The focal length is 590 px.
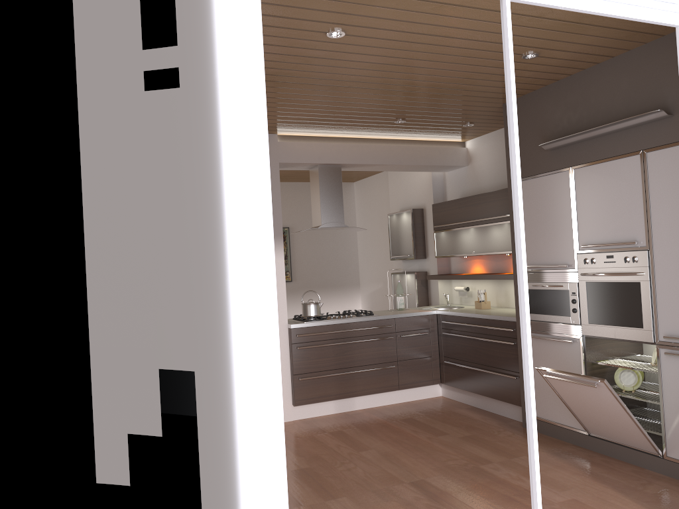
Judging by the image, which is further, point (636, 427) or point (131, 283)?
point (636, 427)

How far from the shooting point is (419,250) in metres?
6.96

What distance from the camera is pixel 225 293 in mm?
1841

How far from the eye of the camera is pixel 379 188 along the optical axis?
328 inches

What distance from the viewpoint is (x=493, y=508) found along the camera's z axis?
334 centimetres

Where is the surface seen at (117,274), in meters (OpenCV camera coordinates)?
(-0.65, 0.06, 1.72)

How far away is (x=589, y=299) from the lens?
4.17 meters

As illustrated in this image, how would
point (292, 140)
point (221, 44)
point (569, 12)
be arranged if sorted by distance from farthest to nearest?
point (292, 140) > point (569, 12) > point (221, 44)

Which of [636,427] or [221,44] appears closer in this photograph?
[221,44]

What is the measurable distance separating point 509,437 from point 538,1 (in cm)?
335

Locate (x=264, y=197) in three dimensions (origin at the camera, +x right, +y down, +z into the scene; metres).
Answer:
(-0.25, -0.19, 1.94)

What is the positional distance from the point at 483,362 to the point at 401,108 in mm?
2408

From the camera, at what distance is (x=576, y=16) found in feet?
10.4

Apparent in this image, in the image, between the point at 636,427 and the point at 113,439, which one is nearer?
the point at 113,439

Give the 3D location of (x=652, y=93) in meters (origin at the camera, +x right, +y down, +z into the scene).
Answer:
(1.94, -1.00, 3.64)

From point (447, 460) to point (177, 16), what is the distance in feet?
11.4

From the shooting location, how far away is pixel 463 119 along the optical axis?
212 inches

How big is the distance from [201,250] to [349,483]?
2.58 meters

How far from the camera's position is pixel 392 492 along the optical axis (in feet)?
12.0

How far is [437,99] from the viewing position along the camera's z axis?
4.68 m

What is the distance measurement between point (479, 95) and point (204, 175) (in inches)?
131

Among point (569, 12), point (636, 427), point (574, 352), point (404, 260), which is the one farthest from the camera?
point (404, 260)

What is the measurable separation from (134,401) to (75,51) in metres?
1.03
